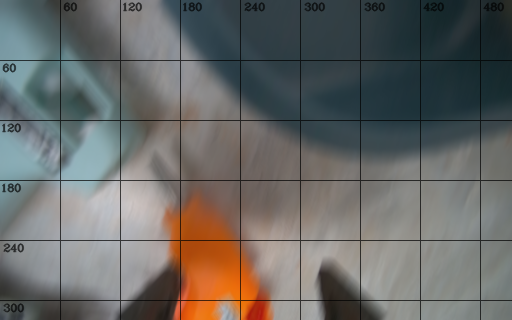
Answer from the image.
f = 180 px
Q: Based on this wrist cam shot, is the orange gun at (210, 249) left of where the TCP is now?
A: yes
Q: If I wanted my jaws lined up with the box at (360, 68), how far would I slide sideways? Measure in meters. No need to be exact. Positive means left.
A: -0.06
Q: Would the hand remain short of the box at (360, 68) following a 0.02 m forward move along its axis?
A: yes
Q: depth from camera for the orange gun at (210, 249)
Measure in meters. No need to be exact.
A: 0.09
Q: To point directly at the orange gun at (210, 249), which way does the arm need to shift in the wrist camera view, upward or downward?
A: up
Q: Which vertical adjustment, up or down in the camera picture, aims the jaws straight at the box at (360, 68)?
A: up
